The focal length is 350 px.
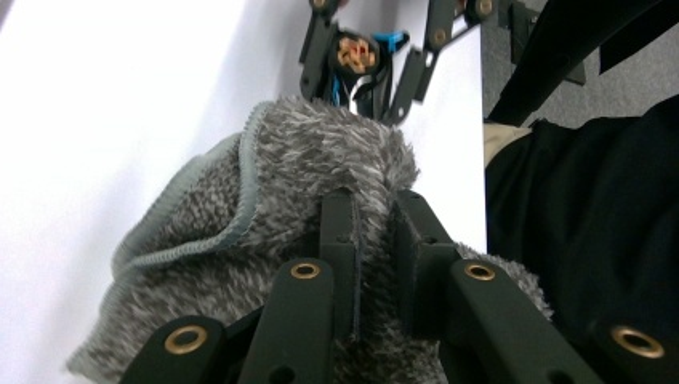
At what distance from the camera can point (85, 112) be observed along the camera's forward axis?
0.595 ft

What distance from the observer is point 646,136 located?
11.80 inches

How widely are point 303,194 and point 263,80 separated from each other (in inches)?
5.53

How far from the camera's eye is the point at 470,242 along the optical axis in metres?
0.203

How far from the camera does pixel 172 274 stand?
0.095 metres

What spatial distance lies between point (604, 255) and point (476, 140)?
0.139m

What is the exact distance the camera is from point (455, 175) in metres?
0.217

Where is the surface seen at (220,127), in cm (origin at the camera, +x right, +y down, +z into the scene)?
(-6.7, -3.7, 19.5)

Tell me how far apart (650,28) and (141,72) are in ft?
4.024

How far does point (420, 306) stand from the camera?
0.254 ft

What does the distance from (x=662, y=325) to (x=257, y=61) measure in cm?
31.9

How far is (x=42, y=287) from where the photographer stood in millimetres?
151

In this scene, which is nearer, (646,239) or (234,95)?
(234,95)

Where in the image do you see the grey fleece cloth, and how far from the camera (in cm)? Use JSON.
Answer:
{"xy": [321, 168], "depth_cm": 9.2}

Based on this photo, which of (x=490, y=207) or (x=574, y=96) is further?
(x=574, y=96)

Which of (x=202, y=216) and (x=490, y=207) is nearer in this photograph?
(x=202, y=216)

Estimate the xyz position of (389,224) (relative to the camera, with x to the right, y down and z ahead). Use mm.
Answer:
(14, 9, 95)

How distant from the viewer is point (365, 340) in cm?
8.8
